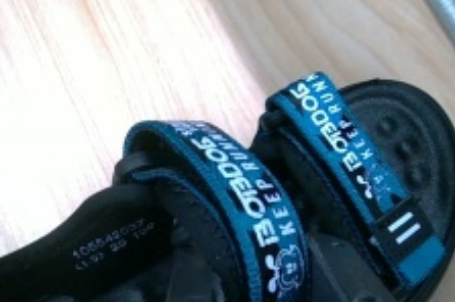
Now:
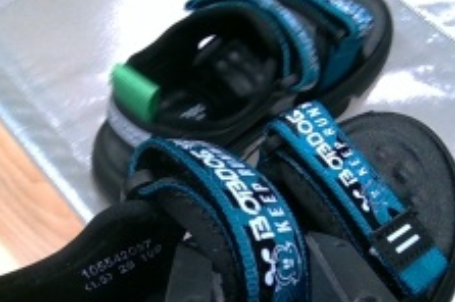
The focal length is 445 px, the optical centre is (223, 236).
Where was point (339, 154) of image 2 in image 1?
moved
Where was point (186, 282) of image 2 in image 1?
on the gripper
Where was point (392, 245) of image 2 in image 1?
moved
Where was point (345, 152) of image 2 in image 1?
moved
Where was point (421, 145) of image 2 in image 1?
moved
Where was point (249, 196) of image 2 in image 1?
moved
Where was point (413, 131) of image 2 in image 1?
moved
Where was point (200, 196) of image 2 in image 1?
on the gripper
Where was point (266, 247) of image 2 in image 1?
moved
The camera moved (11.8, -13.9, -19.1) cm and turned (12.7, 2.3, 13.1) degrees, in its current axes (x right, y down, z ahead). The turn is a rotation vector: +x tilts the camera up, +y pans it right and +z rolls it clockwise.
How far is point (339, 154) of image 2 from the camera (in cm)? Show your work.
Match in image 1: it moved, so can't triangulate
Depth: about 11.4 cm
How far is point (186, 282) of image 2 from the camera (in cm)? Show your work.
Match in image 1: it moves with the camera, so can't triangulate
Depth: about 8.2 cm
